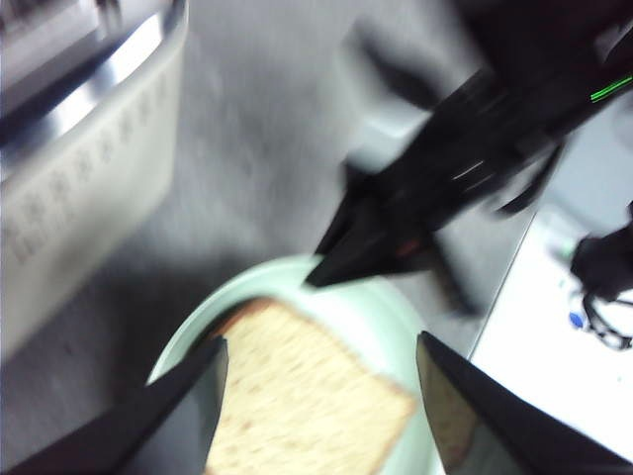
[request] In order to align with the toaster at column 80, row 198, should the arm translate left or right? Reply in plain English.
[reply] It's left for the toaster at column 80, row 198.
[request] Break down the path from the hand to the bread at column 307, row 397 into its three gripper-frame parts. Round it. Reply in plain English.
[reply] 0 inches left, 4 inches down and 4 inches forward in the gripper frame.
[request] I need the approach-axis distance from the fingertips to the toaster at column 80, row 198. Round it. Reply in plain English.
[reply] About 4 inches.
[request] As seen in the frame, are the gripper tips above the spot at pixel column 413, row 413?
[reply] Yes.
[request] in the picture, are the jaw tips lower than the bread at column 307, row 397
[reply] No.
